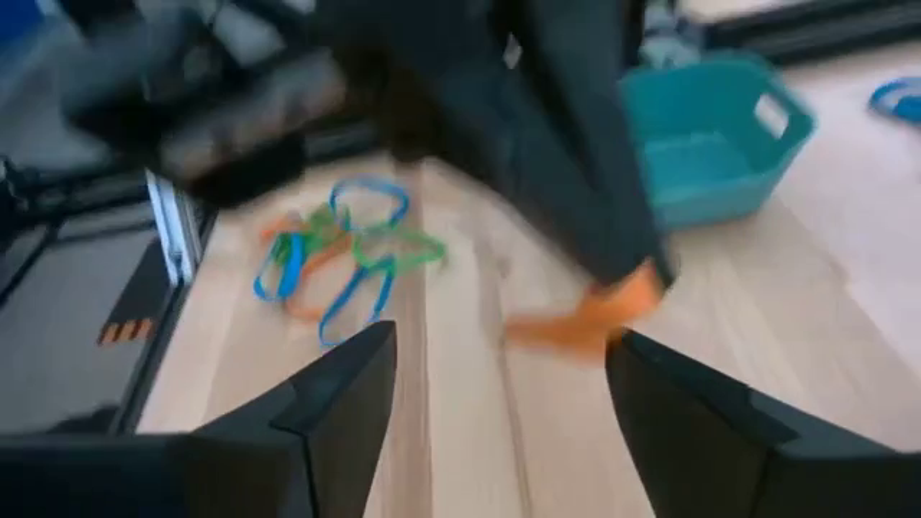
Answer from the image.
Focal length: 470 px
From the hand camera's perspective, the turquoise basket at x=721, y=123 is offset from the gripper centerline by 0.032 meters up.
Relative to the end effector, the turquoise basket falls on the right.
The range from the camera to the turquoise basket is 0.328 meters.
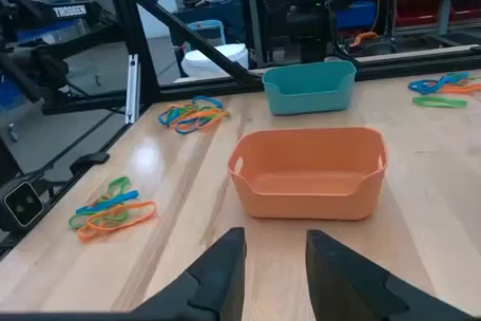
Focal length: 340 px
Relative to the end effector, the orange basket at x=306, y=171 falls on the right.
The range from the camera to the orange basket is 0.410 meters.
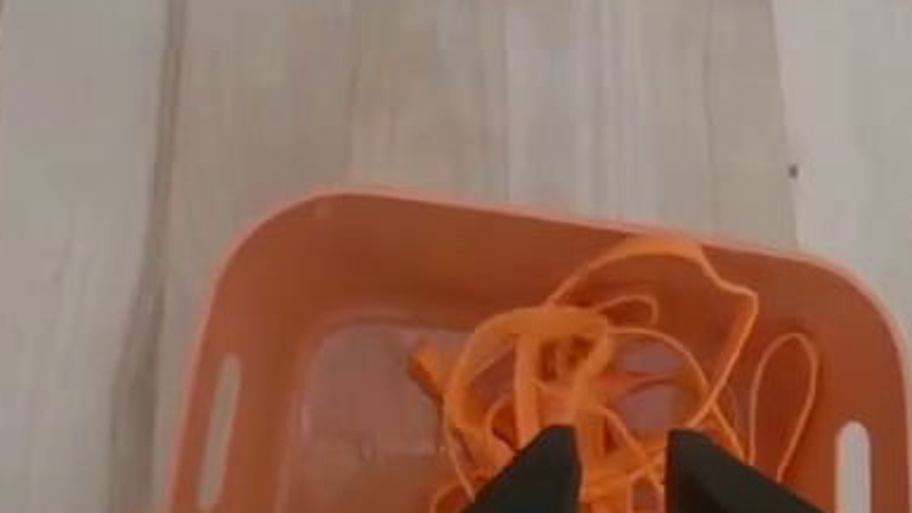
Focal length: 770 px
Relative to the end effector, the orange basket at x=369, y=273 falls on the left.
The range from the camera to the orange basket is 0.190 meters.
